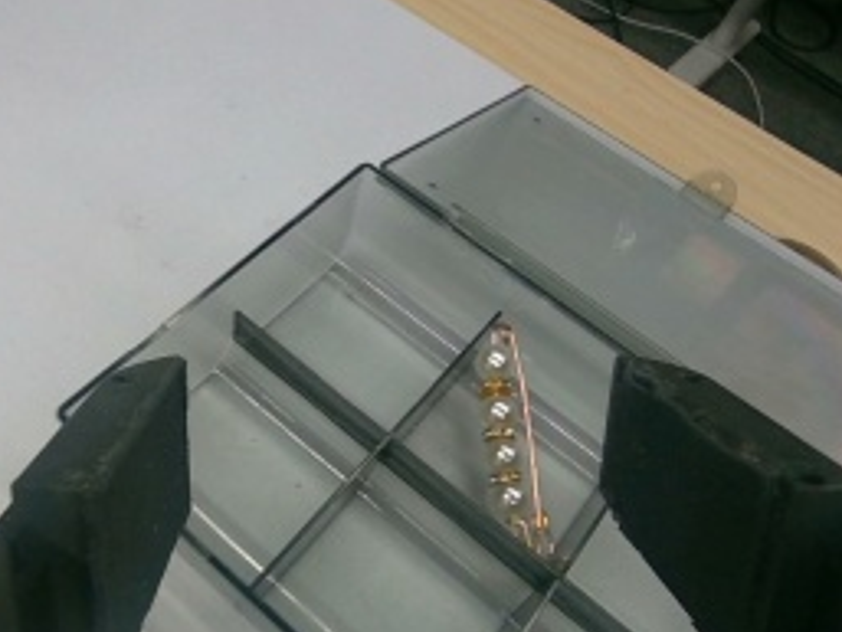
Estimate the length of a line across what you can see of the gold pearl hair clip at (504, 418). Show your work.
Physical size ≈ 6.8 cm
Edges: (491, 333), (524, 544)
Size in pixels = √((524 - 491)² + (544 - 333)²) = 214 px
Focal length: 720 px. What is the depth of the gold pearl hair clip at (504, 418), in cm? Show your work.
Depth = focal length · physical size / size in pixels = 720 · 6.8 / 214 = 22.9 cm
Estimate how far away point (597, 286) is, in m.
0.263
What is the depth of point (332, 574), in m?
0.204
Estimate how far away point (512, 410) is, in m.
0.229
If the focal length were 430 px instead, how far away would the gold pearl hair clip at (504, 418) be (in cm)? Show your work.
Depth = focal length · physical size / size in pixels = 430 · 6.8 / 214 = 13.7 cm
